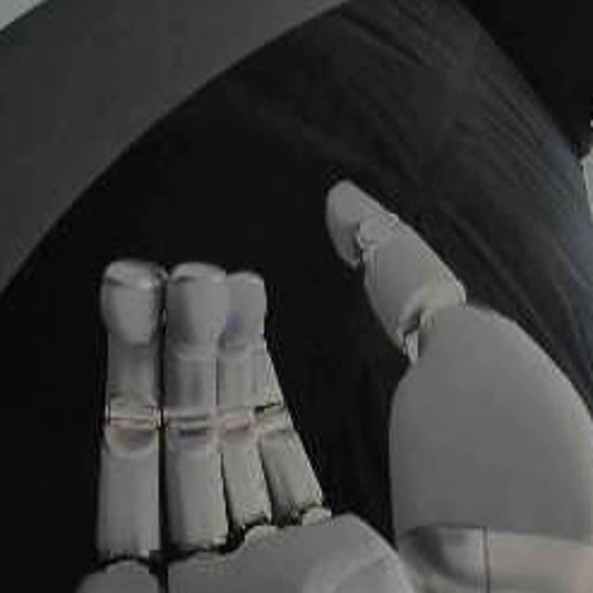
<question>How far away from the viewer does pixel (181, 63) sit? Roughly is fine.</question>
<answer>Maybe 0.31 meters.</answer>
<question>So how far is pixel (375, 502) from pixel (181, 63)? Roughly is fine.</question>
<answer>Straight line: 0.61 meters.</answer>
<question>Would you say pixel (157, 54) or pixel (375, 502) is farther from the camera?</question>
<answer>Pixel (375, 502) is the more distant one.</answer>
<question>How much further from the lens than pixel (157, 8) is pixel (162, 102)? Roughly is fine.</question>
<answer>Pixel (162, 102) is farther by 0.10 meters.</answer>
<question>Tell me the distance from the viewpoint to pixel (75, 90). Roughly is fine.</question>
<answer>Around 0.20 meters.</answer>
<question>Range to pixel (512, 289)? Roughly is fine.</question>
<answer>Pixel (512, 289) sits about 0.97 meters away.</answer>
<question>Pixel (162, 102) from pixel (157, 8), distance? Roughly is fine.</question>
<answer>Estimated: 0.10 meters.</answer>
